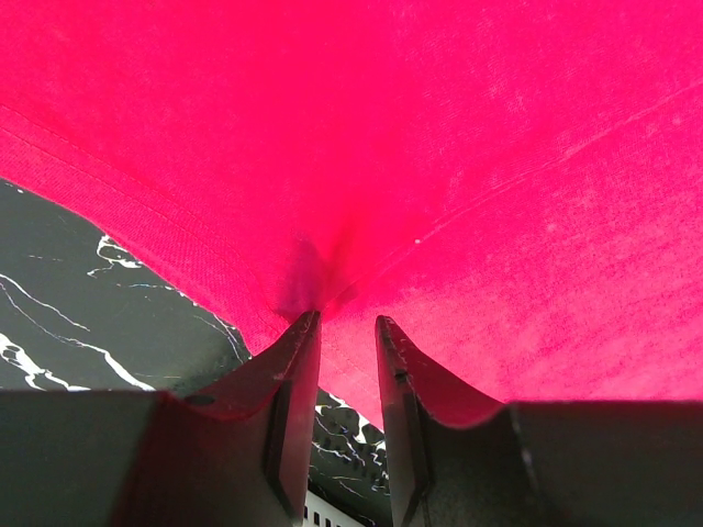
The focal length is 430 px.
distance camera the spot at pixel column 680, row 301 15.0cm
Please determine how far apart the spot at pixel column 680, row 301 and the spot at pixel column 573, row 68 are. 9.7cm
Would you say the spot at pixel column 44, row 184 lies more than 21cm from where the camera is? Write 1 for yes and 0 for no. 0
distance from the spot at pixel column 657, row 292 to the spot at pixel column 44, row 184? 20.5cm
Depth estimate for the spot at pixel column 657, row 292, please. 14.8cm
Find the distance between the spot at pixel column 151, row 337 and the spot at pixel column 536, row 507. 19.0cm
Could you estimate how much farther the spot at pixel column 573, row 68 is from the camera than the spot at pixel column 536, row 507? 7.5cm
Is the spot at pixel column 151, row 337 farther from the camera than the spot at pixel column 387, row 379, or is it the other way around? The spot at pixel column 151, row 337
